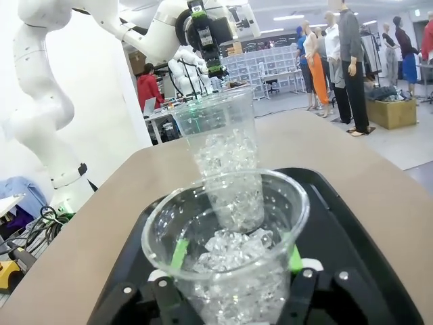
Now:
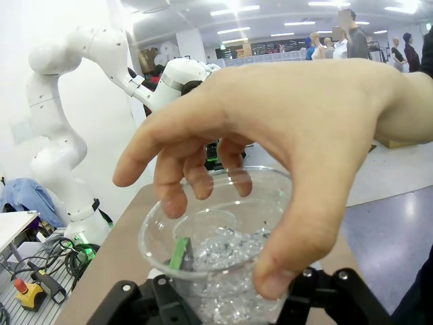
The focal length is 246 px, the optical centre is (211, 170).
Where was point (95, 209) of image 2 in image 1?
[81, 174]
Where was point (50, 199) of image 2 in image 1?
[43, 197]
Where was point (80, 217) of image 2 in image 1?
[65, 182]
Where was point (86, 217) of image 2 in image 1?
[71, 182]
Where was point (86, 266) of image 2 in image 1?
hidden
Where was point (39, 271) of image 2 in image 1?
[17, 249]
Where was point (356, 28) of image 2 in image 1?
[346, 9]
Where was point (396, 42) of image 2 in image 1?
[387, 28]
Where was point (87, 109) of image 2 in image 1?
[78, 96]
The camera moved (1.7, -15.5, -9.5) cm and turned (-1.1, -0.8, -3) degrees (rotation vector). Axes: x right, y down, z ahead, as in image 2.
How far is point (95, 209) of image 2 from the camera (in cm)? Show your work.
Match in image 1: (81, 174)
Lens distortion: too large to triangulate
Estimated depth ≈ 76.9 cm
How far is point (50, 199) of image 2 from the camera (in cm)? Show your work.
Match in image 1: (43, 197)
Lens distortion: too large to triangulate
Estimated depth ≈ 206.4 cm
